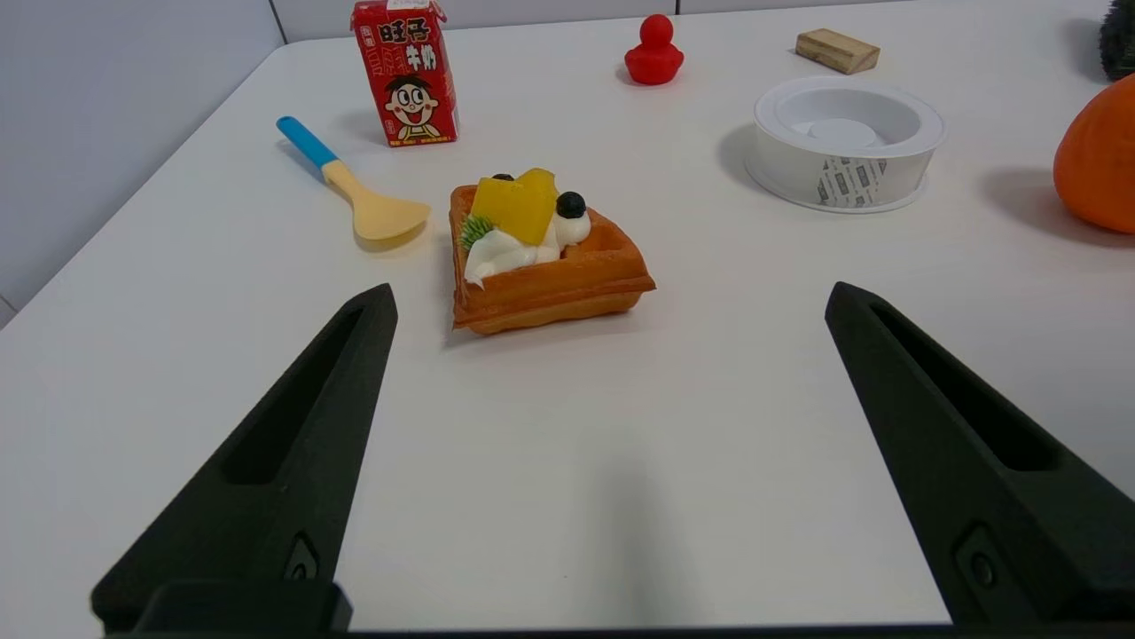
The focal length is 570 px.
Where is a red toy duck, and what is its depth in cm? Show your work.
Position in the image: (656, 59)
Edge pixels: (641, 43), (680, 64)
Apparent span = sqrt((680 - 641)**2 + (64 - 43)**2) = 44 px
Actual span ~ 3.6 cm
Depth = focal length * actual span / apparent span = 570 * 3.6 / 44 = 46.6 cm
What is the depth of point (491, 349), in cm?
24.9
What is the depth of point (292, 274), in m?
0.30
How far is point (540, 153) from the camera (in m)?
0.38
